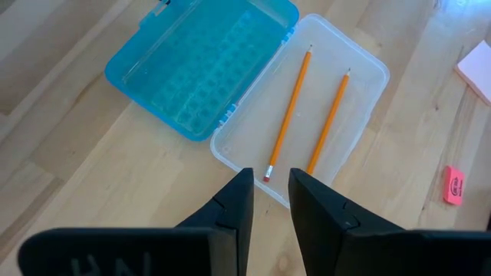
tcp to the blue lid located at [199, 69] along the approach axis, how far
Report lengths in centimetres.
22.0 cm.
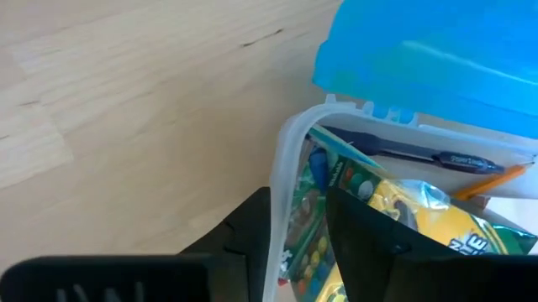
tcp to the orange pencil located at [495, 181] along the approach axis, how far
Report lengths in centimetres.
5.3 cm.
